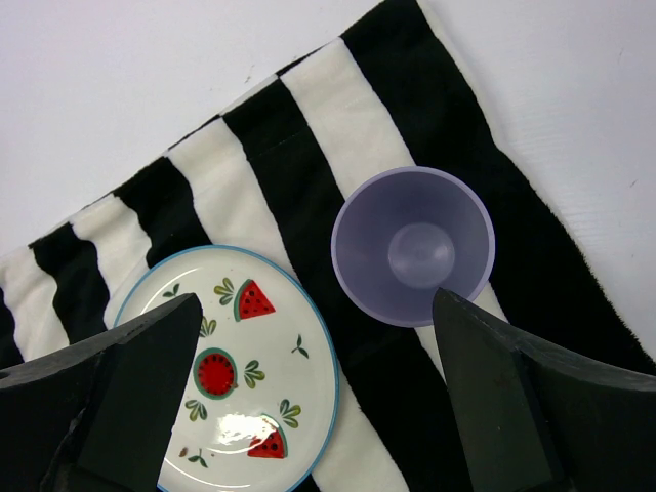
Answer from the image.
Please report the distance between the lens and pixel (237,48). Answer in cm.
35.4 cm
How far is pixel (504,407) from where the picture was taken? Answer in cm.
8.9 cm
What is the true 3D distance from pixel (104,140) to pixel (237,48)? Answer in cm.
15.8 cm
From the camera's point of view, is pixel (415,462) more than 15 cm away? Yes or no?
Yes
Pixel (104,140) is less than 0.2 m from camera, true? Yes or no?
No
